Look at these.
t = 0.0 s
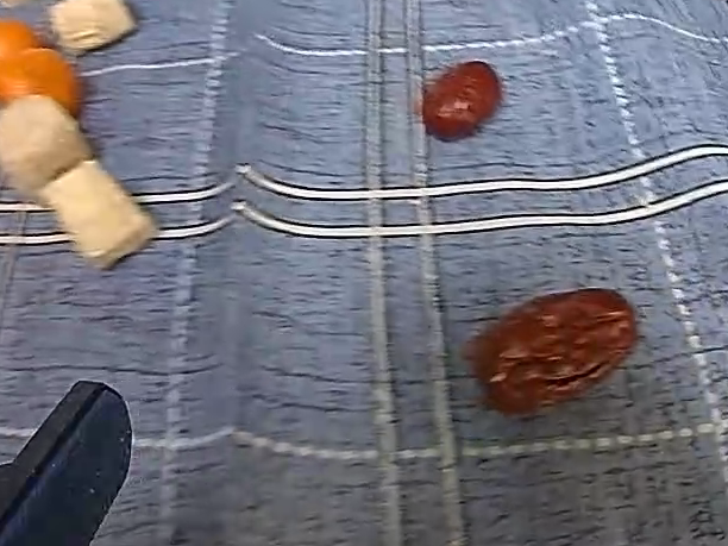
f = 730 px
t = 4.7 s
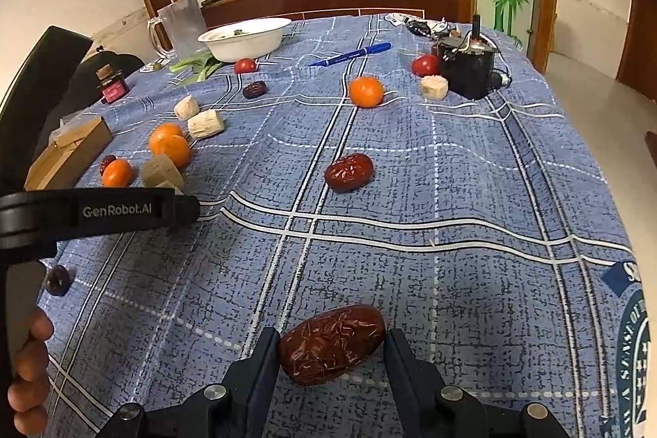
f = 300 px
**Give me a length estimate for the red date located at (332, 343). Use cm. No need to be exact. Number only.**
4

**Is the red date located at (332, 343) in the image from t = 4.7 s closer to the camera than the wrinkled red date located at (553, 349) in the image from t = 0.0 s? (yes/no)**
yes

